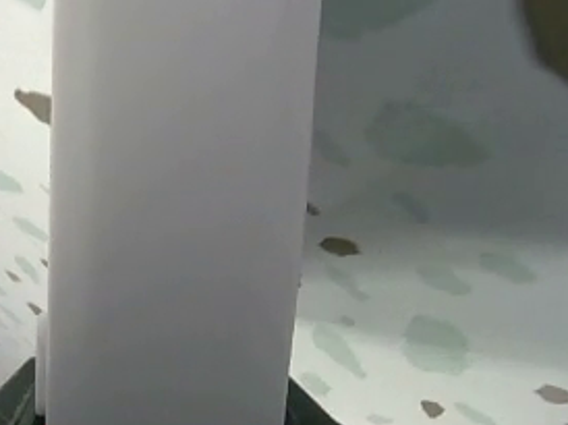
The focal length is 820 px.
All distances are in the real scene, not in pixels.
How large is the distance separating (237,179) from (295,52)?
14 millimetres

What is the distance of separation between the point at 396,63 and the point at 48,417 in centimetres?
7.0

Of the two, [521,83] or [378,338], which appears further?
[378,338]

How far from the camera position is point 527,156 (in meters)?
0.125

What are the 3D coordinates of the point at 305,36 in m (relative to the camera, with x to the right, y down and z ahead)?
(0.002, -0.018, 0.085)

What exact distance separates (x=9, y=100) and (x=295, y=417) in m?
0.127

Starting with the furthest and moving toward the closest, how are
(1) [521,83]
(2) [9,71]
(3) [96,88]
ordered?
(2) [9,71]
(1) [521,83]
(3) [96,88]

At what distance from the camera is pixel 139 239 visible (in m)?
0.083

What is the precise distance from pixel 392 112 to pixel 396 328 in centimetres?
7.0

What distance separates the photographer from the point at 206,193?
82 millimetres

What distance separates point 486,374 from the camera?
18.4 cm

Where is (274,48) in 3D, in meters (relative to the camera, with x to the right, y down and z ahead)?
(-0.001, -0.016, 0.083)

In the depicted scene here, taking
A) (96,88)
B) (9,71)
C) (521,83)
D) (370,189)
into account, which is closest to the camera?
(96,88)

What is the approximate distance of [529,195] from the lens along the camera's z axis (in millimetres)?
132

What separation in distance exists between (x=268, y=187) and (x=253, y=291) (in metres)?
0.011

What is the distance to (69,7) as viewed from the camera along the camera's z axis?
8.0cm

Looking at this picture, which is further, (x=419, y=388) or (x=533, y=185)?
(x=419, y=388)

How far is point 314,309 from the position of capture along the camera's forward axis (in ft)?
0.670

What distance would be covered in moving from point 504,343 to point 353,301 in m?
0.035

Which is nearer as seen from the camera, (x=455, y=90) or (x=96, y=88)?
(x=96, y=88)

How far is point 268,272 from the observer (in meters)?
0.087

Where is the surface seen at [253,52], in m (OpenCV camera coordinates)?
(-0.003, -0.016, 0.082)

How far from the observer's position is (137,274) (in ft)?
0.275
